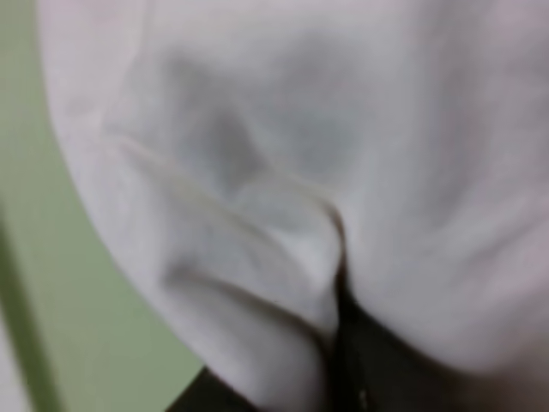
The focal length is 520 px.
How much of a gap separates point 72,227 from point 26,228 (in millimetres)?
22

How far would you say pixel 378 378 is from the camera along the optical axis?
0.087 m

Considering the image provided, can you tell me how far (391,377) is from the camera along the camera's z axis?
0.087 meters

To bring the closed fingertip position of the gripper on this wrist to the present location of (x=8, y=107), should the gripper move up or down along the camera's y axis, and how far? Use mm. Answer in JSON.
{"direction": "up", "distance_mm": 71}

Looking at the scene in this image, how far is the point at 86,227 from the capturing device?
0.214 m

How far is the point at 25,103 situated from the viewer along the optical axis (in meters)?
0.212

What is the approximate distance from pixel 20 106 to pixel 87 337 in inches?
3.91

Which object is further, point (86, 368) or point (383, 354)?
point (86, 368)

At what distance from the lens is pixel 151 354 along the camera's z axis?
216 millimetres

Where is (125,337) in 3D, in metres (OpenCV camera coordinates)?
(-0.064, 0.054, 0.218)

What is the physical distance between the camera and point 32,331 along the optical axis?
22.7cm

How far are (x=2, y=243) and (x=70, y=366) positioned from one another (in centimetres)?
6.0

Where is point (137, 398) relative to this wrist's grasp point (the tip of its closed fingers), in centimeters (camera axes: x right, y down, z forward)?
(-6.2, 4.8, 9.4)

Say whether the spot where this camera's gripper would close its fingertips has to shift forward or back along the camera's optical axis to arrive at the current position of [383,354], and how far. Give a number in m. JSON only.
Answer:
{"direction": "back", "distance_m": 0.030}

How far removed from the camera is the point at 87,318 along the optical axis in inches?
8.70

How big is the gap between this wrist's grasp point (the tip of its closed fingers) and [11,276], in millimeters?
157

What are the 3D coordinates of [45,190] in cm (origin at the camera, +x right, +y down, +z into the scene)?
(-9.6, -0.8, 21.6)

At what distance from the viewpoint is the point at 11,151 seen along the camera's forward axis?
21.7 cm

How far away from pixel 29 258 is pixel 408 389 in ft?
0.618

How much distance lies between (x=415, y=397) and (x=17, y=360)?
0.675 ft

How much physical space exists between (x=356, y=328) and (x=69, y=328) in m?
0.162

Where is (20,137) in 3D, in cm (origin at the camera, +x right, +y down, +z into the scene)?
(-10.6, -2.9, 21.5)

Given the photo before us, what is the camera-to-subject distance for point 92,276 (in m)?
0.218

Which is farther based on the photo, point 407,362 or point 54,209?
point 54,209

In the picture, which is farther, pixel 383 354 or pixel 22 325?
pixel 22 325
